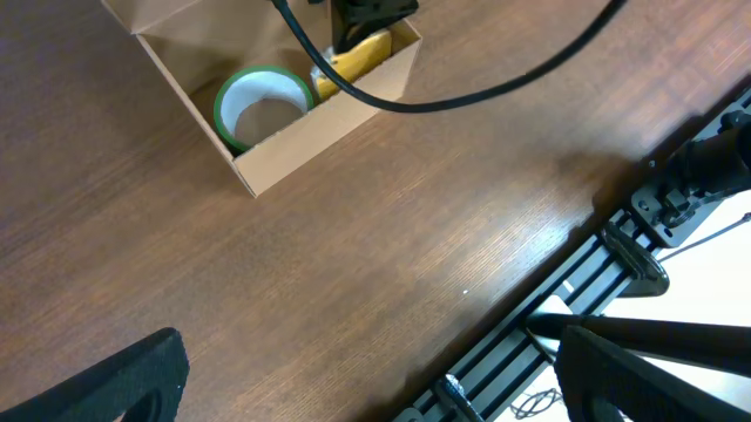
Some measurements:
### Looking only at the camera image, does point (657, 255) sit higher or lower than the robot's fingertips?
Higher.

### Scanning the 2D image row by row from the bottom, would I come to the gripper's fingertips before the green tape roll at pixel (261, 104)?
Yes.

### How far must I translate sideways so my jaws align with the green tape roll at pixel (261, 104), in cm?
12.1 centimeters left.

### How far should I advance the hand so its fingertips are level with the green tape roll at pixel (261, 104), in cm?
33.8 centimeters.

